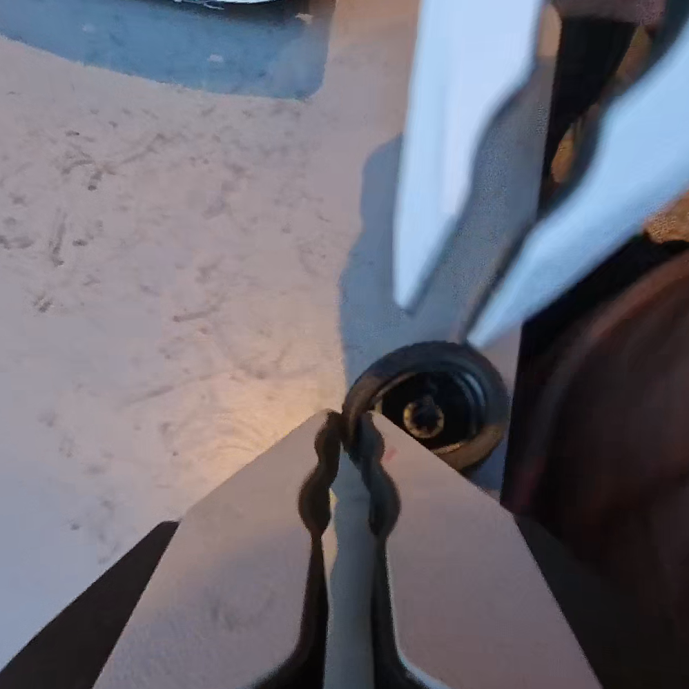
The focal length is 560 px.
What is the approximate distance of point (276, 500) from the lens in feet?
0.318

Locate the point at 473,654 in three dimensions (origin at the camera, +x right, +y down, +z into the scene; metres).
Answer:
(0.017, 0.040, 0.065)

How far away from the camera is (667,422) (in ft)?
0.540

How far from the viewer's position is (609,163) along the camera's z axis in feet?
0.381

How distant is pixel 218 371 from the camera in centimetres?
17.3

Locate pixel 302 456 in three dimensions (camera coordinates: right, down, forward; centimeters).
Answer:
(-0.9, 2.3, 11.0)

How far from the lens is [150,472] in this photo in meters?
0.155

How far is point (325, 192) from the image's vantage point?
0.210 meters

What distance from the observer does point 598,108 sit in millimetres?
120

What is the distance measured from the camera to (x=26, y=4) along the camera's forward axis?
22.5cm

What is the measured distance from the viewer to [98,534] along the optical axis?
0.145 meters
